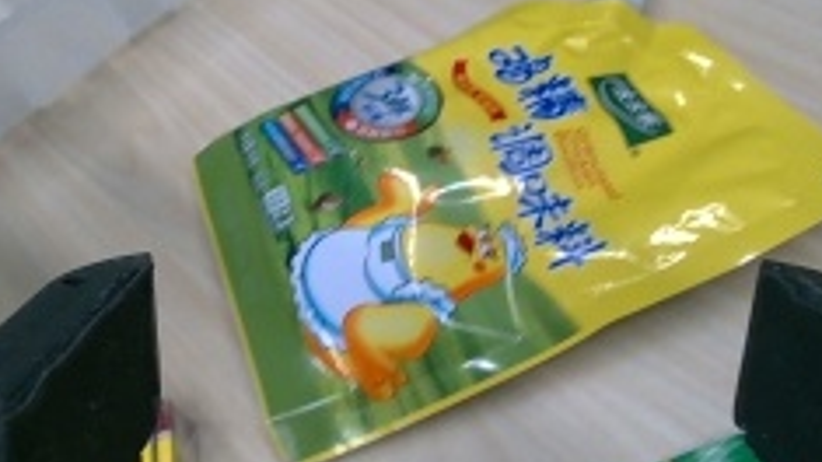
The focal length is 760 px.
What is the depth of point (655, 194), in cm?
25.1
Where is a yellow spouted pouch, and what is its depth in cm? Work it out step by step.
Pixel: (508, 218)
Opposite edges: (237, 313), (758, 81)
Apparent size = √((758 − 237)² + (313 − 81)²) = 570 px
Actual size ≈ 19.9 cm
Depth = focal length × actual size / apparent size = 760 × 19.9 / 570 = 26.5 cm
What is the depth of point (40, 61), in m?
0.33
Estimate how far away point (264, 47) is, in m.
0.34
